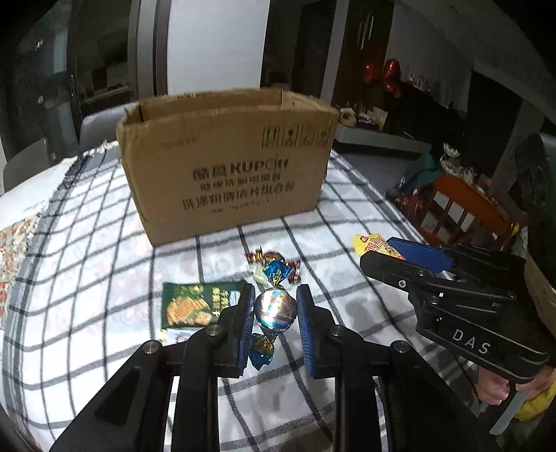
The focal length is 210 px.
Q: How far is it from the spot at pixel <393, 353> over to the spot at pixel <240, 68>, in m? Round it.
A: 1.47
Q: How far is it from the spot at pixel <210, 61> over to the spot at pixel <175, 199>, in m? Round it.
A: 1.27
Q: How far is it from the spot at pixel <323, 249> over to the spot at pixel <175, 248>, in m? Round it.
A: 0.18
Q: Can you tell how far the spot at pixel <175, 199> is from the camera, in m? Round it.
A: 0.20
Q: From the camera, how far is the spot at pixel <393, 353>, in m? Round it.
A: 0.06
